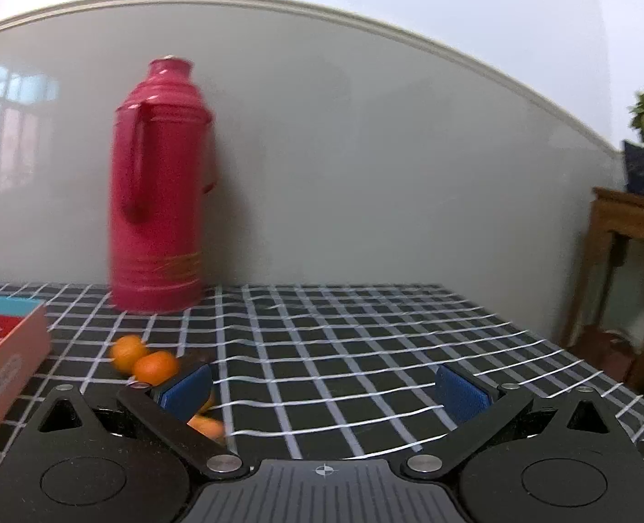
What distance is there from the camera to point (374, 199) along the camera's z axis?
65.0 centimetres

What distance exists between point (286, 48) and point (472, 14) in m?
0.521

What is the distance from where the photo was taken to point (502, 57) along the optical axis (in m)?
0.695

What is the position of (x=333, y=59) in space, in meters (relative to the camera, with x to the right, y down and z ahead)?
(0.022, -0.384, 0.567)

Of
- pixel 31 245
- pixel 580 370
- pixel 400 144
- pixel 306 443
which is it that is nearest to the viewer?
pixel 306 443

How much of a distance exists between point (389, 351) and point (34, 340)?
398 mm

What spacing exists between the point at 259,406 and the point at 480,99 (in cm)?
78.2

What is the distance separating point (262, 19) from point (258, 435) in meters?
0.646

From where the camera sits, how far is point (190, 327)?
398 mm

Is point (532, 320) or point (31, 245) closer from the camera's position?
point (31, 245)

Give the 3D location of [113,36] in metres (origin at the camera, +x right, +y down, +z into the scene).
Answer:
(-0.373, -0.414, 0.430)

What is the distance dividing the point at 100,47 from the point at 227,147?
329mm

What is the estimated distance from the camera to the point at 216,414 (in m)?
0.247

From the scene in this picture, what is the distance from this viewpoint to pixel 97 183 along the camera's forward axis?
48.3cm

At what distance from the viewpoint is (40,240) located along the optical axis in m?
0.461

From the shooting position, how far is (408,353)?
39.6 cm

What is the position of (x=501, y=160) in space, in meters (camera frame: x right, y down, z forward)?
(0.437, -0.254, 0.733)

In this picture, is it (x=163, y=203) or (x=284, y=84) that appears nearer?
(x=163, y=203)

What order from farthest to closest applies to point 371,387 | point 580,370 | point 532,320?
point 532,320
point 580,370
point 371,387

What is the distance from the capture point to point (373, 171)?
637 millimetres

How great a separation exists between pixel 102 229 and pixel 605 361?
1240 millimetres

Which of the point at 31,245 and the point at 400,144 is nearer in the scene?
the point at 31,245

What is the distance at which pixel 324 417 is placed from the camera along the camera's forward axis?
263 mm
